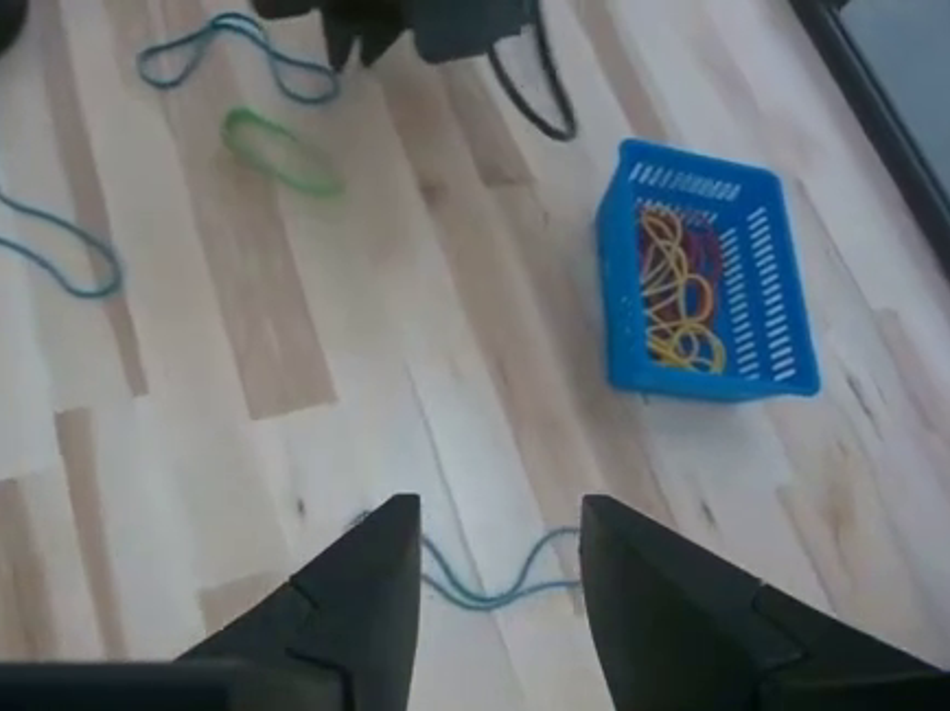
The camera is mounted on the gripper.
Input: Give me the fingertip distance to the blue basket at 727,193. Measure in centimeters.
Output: 41.7 centimeters from the fingertips.
